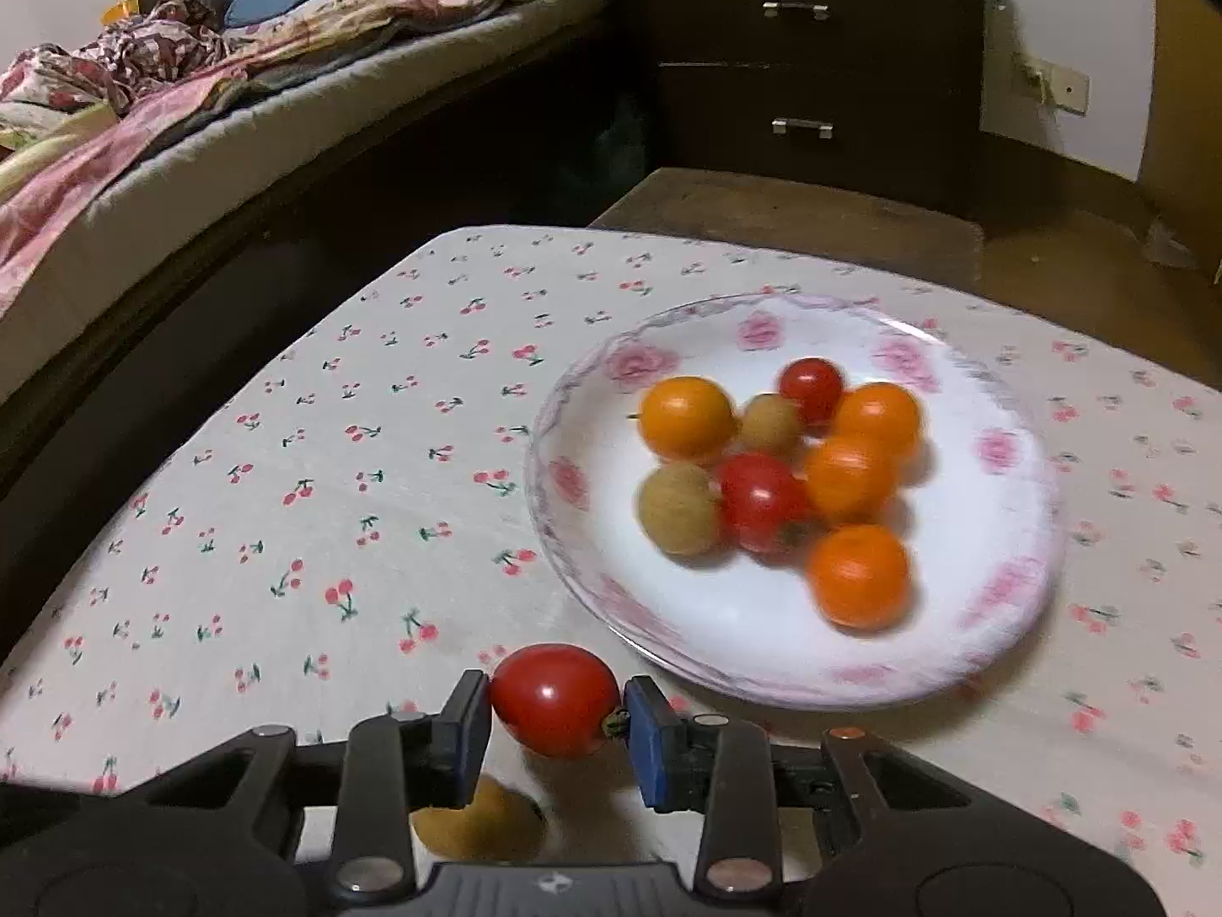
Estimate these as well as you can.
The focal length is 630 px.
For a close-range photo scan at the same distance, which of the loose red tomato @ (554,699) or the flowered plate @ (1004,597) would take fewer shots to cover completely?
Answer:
the loose red tomato
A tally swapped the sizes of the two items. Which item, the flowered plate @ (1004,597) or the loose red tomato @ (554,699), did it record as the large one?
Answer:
the loose red tomato
